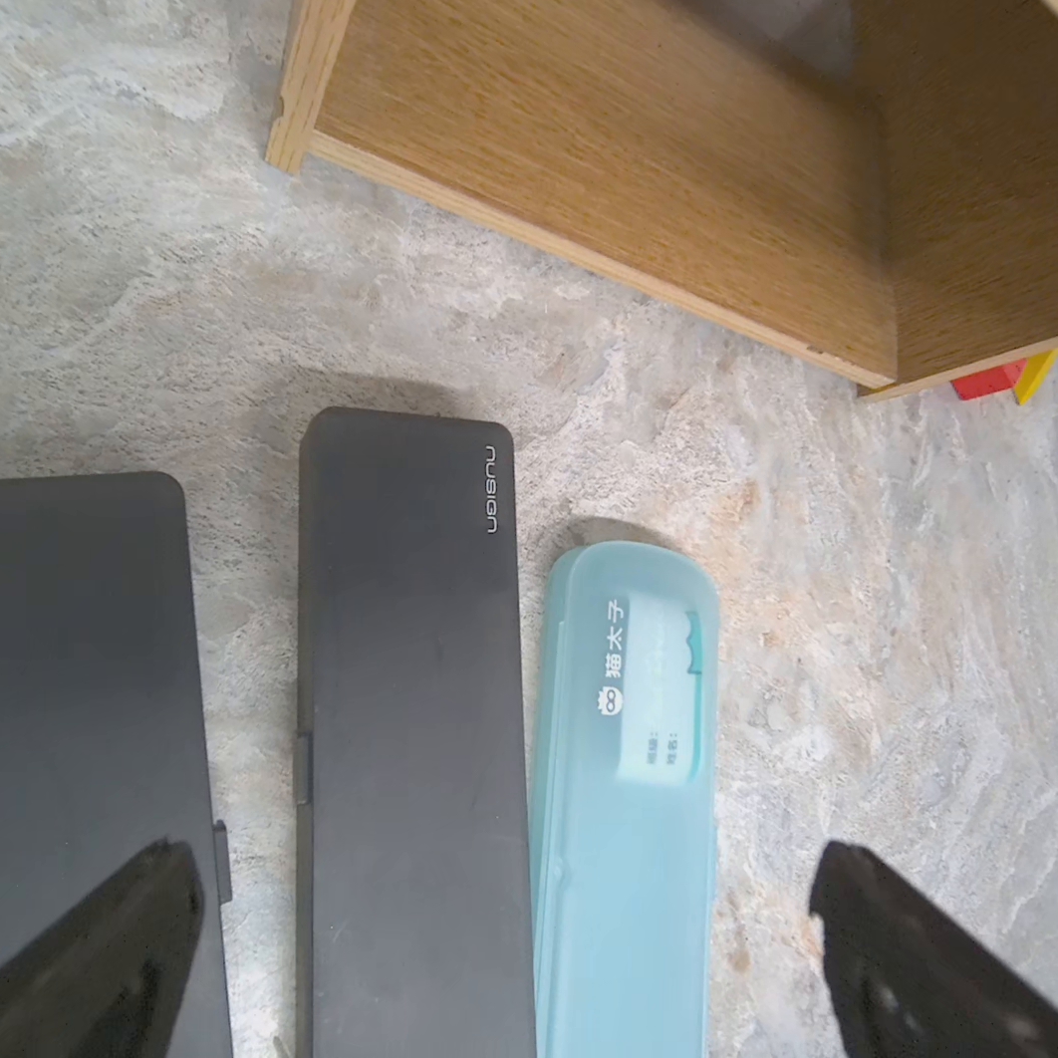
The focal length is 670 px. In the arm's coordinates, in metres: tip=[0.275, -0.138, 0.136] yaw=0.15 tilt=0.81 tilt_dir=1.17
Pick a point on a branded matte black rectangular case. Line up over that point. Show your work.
Branded matte black rectangular case: pixel (412, 794)
Spot straight below the gripper: (328, 751)
Offset right in the image: about 0.025 m
Offset up in the image: about -0.014 m
Image right, in the arm's axes = (cos(yaw), sin(yaw)) = (cos(0.15), sin(0.15)) = (0.989, 0.149)
Image up, in the arm's axes = (-sin(yaw), cos(yaw)) = (-0.149, 0.989)
Move = offset right * image right + offset up * image up = 0.025 * (0.989, 0.149) + (-0.014) * (-0.149, 0.989) = (0.027, -0.010) m
Target = tip + move = (0.275, -0.138) + (0.027, -0.010) = (0.302, -0.148) m
Distance to move = sqrt(0.027^2 + (-0.010)^2) = 0.029 m
Lined up before moving (within 0.02 m)? 0.029 >= 0.02, so no
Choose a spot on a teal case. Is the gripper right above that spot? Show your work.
Teal case: pixel (632, 616)
Spot straight below the gripper: (328, 751)
Offset right in the image: about 0.109 m
Offset up in the image: about 0.035 m
Image right, in the arm's axes = (cos(yaw), sin(yaw)) = (cos(0.15), sin(0.15)) = (0.989, 0.149)
Image up, in the arm's axes = (-sin(yaw), cos(yaw)) = (-0.149, 0.989)
Move = offset right * image right + offset up * image up = 0.109 * (0.989, 0.149) + 0.035 * (-0.149, 0.989) = (0.103, 0.051) m
Target = tip + move = (0.275, -0.138) + (0.103, 0.051) = (0.378, -0.087) m
Distance to move = sqrt(0.103^2 + 0.051^2) = 0.115 m
Lined up (within 0.02 m)? 0.115 >= 0.02, so no
